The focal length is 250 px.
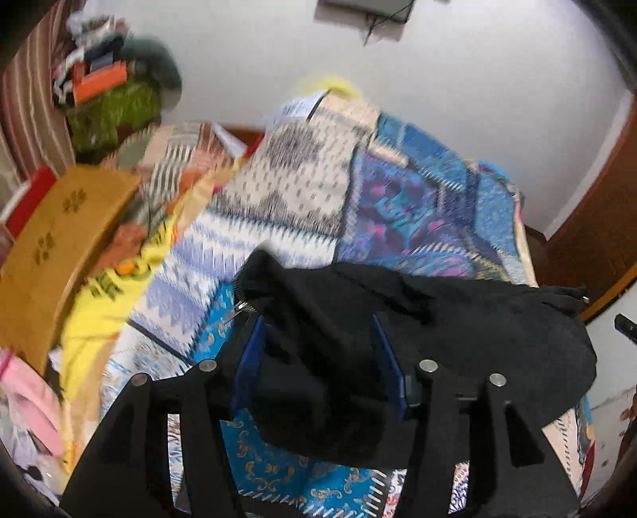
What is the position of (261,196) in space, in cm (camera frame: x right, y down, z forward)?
(-8.9, -9.1, 35.9)

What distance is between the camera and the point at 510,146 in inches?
41.02

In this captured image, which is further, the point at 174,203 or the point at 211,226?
the point at 174,203

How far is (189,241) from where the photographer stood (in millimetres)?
307

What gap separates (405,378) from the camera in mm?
68

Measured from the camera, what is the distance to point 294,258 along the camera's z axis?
0.336m

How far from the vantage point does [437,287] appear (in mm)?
235

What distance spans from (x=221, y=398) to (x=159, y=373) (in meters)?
0.206

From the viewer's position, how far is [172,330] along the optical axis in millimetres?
228

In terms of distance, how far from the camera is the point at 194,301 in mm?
269

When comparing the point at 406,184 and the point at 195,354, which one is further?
the point at 406,184

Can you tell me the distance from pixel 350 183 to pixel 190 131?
575 millimetres

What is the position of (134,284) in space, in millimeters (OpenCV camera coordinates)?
(-209, 32, 217)

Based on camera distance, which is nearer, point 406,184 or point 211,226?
point 211,226

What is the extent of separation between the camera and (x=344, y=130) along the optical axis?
0.415 meters

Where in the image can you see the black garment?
(438,326)

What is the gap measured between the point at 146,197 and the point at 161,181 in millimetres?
82

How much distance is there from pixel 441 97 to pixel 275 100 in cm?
85.4
